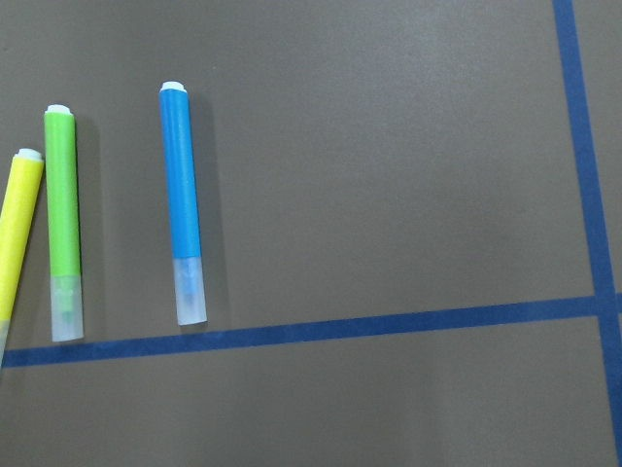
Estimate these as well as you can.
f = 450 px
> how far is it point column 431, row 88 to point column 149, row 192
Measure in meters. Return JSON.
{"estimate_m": 0.169}
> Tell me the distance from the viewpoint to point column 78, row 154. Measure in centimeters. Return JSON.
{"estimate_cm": 26.6}
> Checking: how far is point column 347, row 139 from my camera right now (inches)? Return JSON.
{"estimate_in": 9.8}
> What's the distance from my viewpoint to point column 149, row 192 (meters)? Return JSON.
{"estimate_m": 0.259}
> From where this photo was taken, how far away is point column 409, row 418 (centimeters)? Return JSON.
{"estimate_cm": 23.3}
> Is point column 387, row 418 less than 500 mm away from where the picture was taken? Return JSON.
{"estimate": true}
